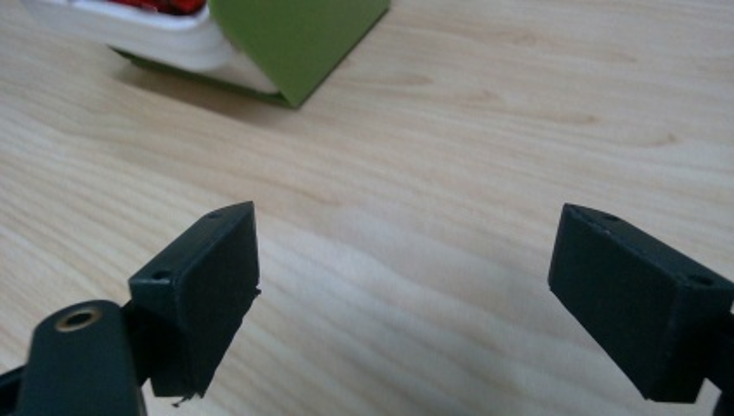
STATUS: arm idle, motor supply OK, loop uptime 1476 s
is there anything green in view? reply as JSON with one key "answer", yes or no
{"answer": "yes"}
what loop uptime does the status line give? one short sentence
The loop uptime is 1476 s.
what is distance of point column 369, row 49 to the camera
0.232 m
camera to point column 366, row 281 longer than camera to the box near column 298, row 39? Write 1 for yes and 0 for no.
0
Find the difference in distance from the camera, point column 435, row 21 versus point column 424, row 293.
0.112 m
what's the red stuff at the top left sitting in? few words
in a white container
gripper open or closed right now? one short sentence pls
The gripper is open.
